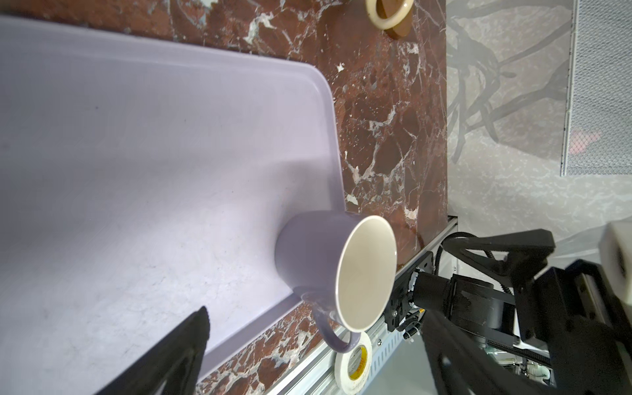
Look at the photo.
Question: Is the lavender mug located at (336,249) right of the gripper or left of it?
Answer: Right.

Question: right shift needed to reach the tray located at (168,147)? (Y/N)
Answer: N.

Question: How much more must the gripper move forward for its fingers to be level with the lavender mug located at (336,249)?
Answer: Approx. 6.6 cm.

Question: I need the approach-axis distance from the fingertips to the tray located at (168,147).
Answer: Approx. 9.4 cm.

